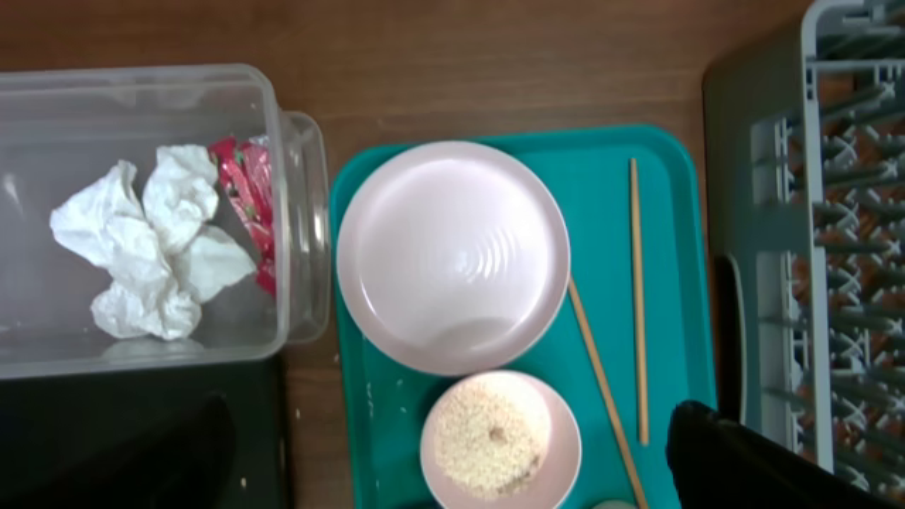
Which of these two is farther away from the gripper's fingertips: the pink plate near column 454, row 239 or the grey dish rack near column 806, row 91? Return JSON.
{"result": "grey dish rack"}
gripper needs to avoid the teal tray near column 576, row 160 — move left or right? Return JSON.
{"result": "left"}
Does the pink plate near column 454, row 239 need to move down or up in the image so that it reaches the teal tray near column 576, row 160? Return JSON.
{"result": "up"}
